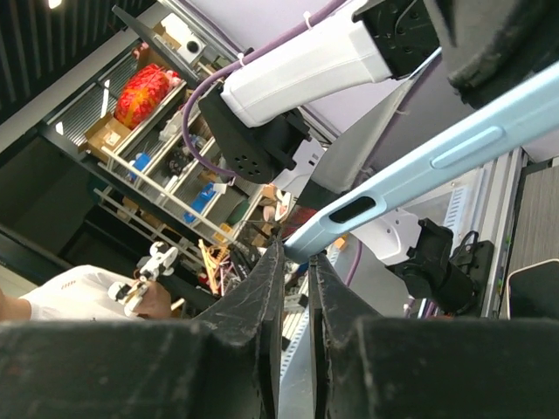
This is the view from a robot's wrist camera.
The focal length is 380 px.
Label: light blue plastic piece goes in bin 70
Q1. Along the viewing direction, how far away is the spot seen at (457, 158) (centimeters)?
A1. approx. 9cm

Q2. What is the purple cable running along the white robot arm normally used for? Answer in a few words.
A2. carrying power or signals

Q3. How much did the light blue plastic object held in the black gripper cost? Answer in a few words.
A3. can't tell from the photo

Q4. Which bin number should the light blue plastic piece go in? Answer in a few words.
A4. bin 70

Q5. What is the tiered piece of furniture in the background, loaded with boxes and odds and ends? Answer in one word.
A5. shelf

